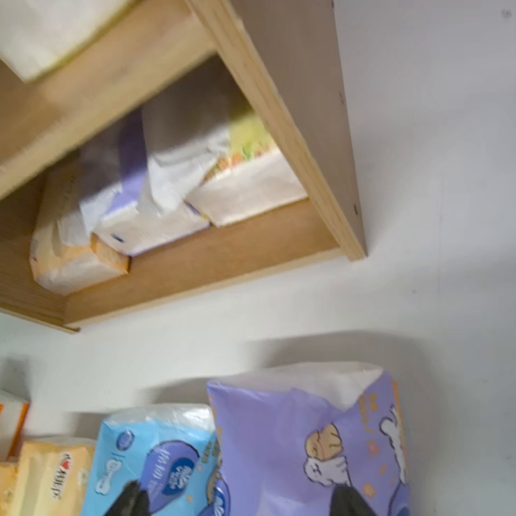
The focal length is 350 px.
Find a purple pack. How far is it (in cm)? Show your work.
Location: (308, 420)
Opposite edges: (211, 503), (406, 482)
Span in the image = sqrt((406 - 211)**2 + (503 - 482)**2) = 196 px
Physical span ~ 9.6 cm
Distance from the camera = focal length * physical span / span in the image = 350 * 9.6 / 196 = 17.1 cm
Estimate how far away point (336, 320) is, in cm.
23.7
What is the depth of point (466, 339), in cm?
19.4
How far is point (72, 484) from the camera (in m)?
0.242
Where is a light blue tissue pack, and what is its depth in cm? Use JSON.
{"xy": [157, 447], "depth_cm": 22.1}
